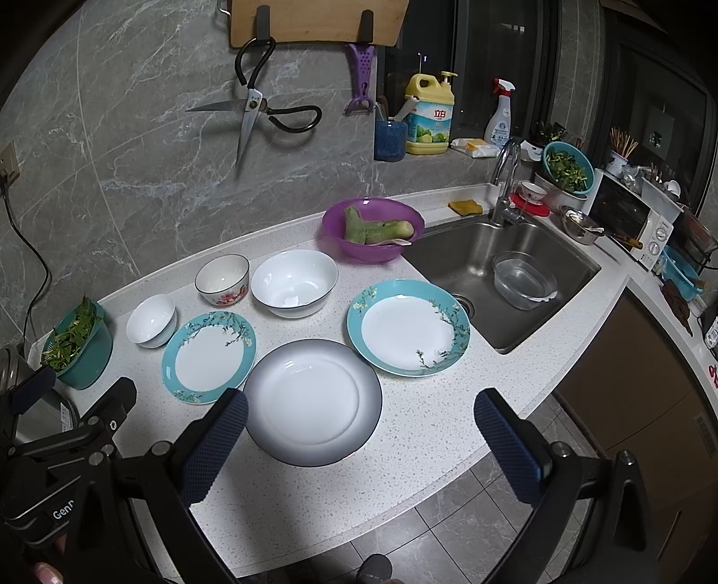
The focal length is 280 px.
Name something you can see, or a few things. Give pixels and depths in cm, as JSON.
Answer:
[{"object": "steel sink", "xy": [467, 250], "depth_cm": 88.0}]

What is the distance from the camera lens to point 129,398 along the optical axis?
0.376 feet

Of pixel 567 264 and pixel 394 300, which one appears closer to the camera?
pixel 394 300

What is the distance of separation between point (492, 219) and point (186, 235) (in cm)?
91.8

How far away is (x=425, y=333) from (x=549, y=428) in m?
1.258

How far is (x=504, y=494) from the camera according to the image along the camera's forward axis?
3.043ft

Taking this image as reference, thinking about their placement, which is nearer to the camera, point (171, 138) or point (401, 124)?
point (171, 138)

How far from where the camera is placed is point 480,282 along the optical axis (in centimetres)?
92.0

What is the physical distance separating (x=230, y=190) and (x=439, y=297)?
471 millimetres

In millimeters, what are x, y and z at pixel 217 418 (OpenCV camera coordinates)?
(-51, 38, 84)

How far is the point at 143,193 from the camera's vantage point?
14.73 inches

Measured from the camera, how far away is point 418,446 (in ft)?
1.118

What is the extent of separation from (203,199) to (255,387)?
0.385 m

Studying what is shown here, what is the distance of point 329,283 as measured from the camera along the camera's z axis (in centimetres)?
51.8

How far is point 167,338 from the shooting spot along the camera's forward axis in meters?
0.419

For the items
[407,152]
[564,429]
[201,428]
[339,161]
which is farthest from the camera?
[564,429]

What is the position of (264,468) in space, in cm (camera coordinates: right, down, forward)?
(-12.8, 21.0, 31.4)

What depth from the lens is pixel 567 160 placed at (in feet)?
2.564
